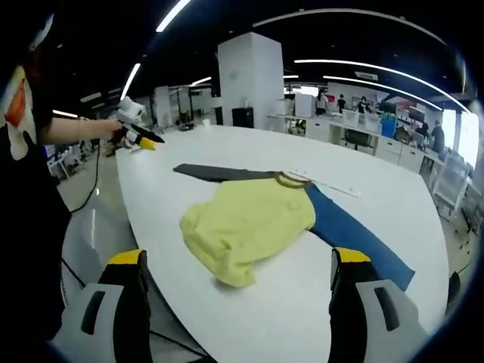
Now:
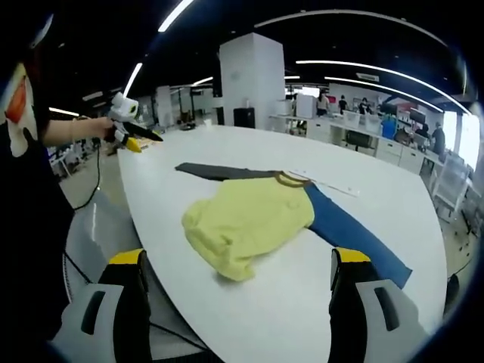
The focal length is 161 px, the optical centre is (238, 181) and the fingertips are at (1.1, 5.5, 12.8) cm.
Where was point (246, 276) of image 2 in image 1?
[246, 282]
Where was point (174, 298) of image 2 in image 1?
[172, 304]
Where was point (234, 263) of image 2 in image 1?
[233, 269]
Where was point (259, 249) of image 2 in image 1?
[259, 254]
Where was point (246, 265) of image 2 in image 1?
[246, 270]
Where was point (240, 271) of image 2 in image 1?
[240, 278]
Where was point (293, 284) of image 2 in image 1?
[294, 289]
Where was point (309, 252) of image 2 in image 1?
[310, 255]
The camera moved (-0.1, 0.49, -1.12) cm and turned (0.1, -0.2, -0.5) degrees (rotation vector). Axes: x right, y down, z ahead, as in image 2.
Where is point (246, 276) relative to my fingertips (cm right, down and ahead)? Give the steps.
Same point in image 1: (246, 282)
Lens distortion: too large to triangulate
Depth ≈ 25.1 cm
Right of the camera ≈ 1.3 cm
Down from the camera ≈ 16.9 cm
From the fingertips = (right, down, depth) - fingertips = (1.3, 16.9, 25.1) - (1.1, 5.5, 12.8) = (0.2, 11.4, 12.3) cm
Between the fingers? no
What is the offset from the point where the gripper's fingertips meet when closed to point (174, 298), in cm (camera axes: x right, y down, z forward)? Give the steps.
Same point in image 1: (172, 304)
Lens distortion: too large to triangulate
Depth ≈ 21.2 cm
Right of the camera ≈ -11.5 cm
Down from the camera ≈ 20.7 cm
From the fingertips = (right, down, depth) - fingertips = (-11.5, 20.7, 21.2) - (1.1, 5.5, 12.8) = (-12.6, 15.2, 8.4) cm
Between the fingers? no
